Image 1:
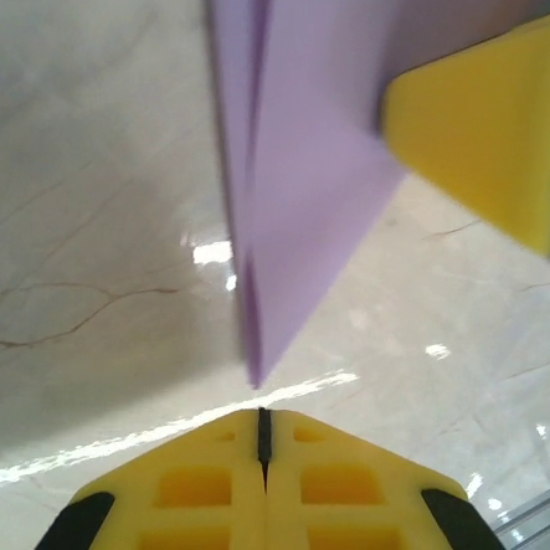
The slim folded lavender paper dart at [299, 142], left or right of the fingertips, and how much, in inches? Right by 0.3 in.
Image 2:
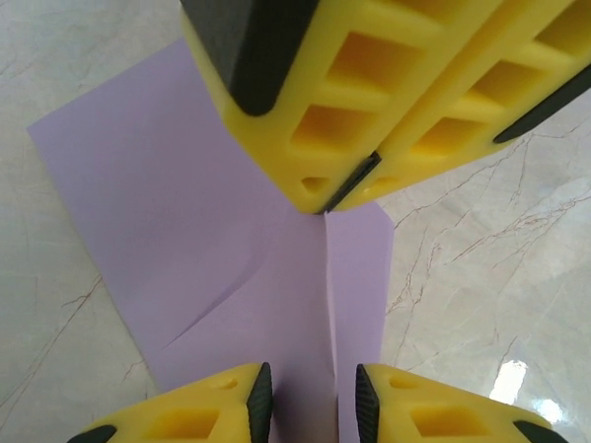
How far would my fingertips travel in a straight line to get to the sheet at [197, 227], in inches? 2.9 in.
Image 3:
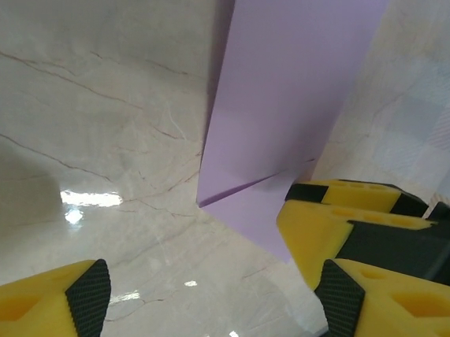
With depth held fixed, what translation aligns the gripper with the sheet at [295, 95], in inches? Right by 1.6 in, up by 1.3 in.
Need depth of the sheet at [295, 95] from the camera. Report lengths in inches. 6.2 in.
